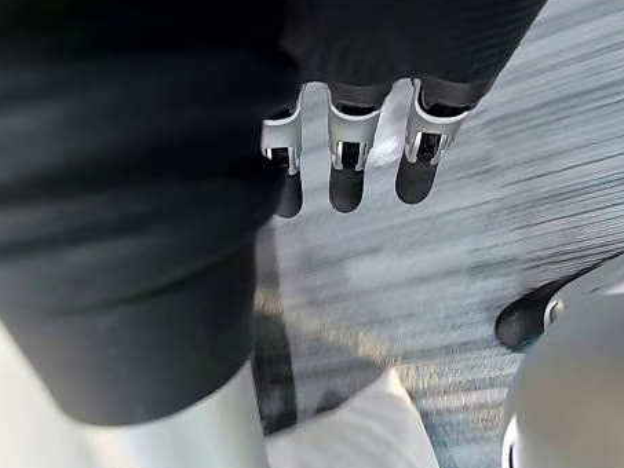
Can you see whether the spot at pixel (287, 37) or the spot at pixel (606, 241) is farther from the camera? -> It's the spot at pixel (606, 241).
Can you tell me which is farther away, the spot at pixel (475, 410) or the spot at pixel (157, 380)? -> Farther: the spot at pixel (475, 410)
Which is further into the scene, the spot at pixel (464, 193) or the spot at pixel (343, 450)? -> It's the spot at pixel (464, 193).
